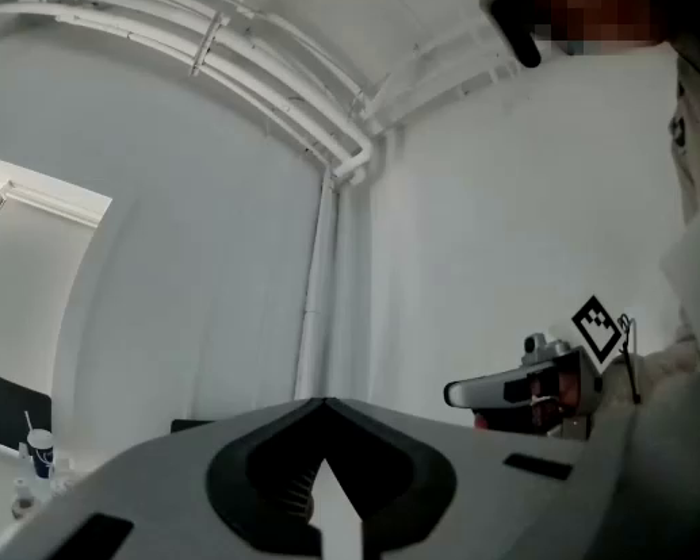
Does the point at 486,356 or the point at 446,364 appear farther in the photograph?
the point at 446,364

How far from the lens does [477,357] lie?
96.5 cm

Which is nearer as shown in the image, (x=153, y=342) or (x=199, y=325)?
(x=153, y=342)

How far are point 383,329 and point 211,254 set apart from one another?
1.12m

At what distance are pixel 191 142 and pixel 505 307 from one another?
1917mm

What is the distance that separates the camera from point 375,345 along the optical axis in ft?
4.39

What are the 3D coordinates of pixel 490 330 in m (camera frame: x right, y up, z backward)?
(0.757, -0.250, -0.979)

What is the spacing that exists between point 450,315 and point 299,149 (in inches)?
63.47

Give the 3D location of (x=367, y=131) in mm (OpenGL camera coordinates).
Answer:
(220, 1568, -1966)

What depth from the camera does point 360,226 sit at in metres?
1.77

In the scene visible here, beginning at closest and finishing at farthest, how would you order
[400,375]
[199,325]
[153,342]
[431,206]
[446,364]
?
[153,342] → [199,325] → [446,364] → [400,375] → [431,206]

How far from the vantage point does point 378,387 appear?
121.4 centimetres

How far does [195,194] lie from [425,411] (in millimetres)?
1686

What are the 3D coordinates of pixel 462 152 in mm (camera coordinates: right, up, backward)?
(898, 1017, -1435)

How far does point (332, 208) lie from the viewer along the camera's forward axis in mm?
1588

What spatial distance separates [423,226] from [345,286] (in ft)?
2.31

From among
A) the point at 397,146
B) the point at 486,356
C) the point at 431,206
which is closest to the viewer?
the point at 486,356

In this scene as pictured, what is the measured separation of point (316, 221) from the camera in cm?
145.7

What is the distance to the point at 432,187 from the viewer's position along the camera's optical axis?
151.6 cm

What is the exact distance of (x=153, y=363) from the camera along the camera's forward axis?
1.728ft

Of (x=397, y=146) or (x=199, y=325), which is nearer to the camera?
(x=199, y=325)

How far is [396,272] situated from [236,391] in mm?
1230

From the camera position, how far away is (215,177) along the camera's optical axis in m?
0.92
